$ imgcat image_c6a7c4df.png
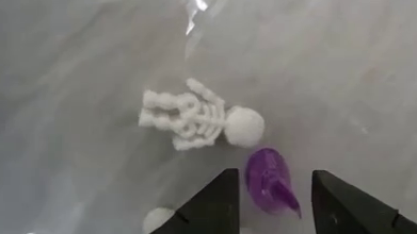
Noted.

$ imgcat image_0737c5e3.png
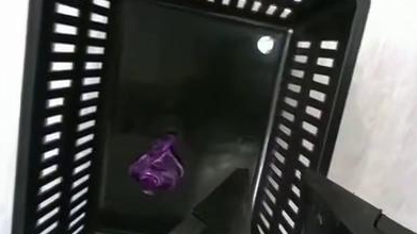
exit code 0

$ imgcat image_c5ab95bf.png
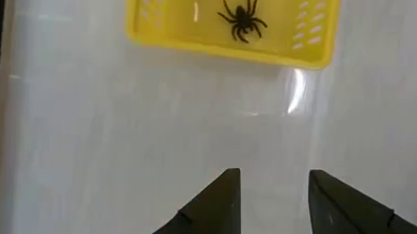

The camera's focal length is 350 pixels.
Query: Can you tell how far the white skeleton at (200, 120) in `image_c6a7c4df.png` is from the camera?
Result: 97 millimeters.
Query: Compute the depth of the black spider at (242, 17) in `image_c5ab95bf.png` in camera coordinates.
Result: 237 millimeters.
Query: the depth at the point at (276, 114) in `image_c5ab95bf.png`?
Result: 246 millimeters.
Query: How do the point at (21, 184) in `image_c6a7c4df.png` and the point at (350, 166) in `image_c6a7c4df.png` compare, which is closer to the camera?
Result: The point at (21, 184) in `image_c6a7c4df.png`.
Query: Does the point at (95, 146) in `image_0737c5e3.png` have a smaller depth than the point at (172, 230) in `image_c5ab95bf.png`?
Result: No.
